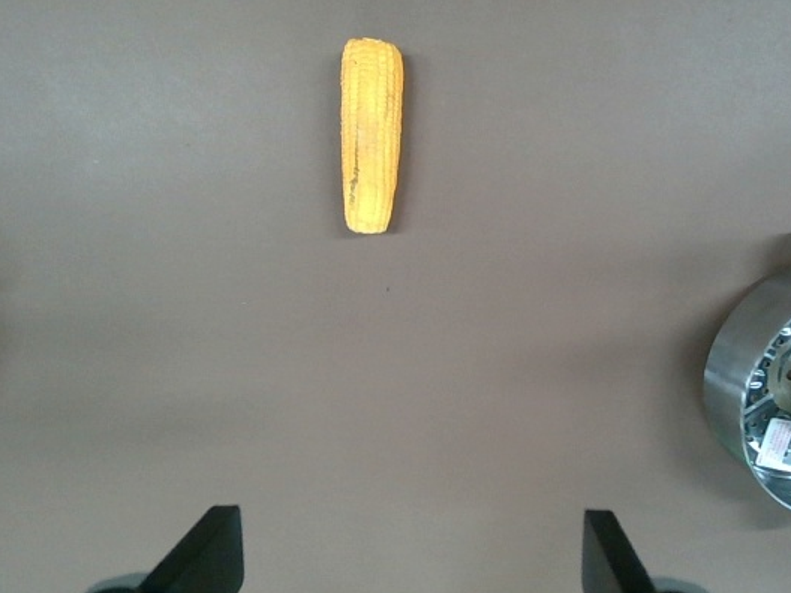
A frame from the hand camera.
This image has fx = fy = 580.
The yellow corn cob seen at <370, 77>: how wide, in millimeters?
46 millimeters.
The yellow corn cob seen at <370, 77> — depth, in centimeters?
44.8 centimeters.
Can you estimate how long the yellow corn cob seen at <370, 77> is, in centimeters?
15.1 centimeters.
